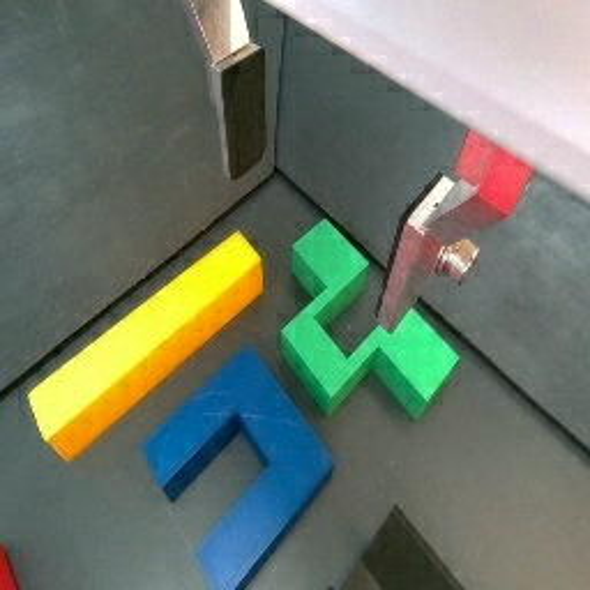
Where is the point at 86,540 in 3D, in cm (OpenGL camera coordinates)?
(-14.6, -13.2, -25.8)

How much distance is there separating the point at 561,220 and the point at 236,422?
29.1cm

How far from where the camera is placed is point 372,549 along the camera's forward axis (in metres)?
0.243

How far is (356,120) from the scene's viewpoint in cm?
38.6

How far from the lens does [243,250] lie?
33.5cm

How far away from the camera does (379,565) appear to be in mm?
240

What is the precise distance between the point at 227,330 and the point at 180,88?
0.193 meters

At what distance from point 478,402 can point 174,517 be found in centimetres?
25.8

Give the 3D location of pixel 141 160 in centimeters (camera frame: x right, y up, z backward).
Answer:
(-14.3, 10.1, -35.1)

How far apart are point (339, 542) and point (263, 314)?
16.2 cm

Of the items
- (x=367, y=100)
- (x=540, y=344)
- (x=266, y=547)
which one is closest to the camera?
(x=266, y=547)

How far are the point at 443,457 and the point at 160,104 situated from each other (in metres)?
0.354

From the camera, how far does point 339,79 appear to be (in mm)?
396

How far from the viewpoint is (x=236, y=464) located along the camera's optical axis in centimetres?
28.4

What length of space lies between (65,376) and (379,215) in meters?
0.303

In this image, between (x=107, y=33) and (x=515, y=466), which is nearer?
(x=515, y=466)

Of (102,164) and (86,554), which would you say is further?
(102,164)

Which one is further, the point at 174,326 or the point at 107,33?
the point at 107,33

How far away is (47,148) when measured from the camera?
306 millimetres

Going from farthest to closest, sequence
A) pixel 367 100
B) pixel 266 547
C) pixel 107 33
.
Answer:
1. pixel 367 100
2. pixel 107 33
3. pixel 266 547

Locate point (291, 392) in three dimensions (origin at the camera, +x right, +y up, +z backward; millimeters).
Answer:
(3, -62, -312)

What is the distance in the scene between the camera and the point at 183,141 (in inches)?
14.67

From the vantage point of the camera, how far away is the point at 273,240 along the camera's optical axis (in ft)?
1.288
